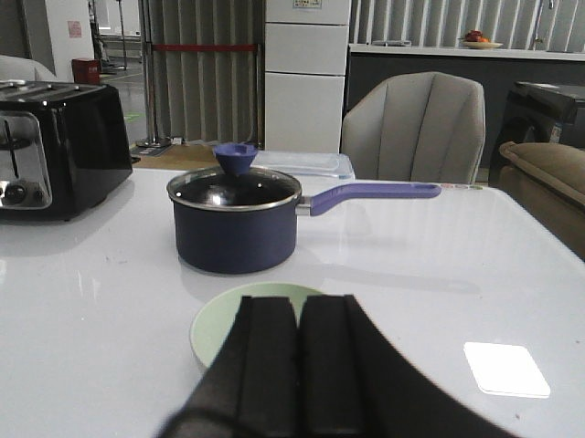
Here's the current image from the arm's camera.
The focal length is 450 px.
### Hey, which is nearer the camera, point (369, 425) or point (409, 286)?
point (369, 425)

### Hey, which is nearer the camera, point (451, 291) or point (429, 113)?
point (451, 291)

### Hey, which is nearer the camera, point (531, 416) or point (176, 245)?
point (531, 416)

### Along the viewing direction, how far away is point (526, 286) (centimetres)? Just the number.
56.1

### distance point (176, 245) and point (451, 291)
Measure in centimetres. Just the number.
35.0

